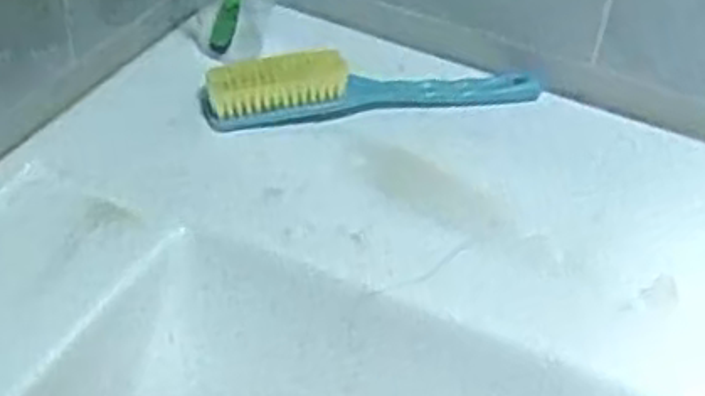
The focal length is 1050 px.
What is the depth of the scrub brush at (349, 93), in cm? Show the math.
Opposite edges: (200, 108), (534, 77)
True span across the line of sight ≈ 22.2 cm
Apparent span = √((534 − 200)² + (108 − 77)²) = 335 px
Depth = focal length × true span / apparent span = 1050 × 22.2 / 335 = 69.6 cm
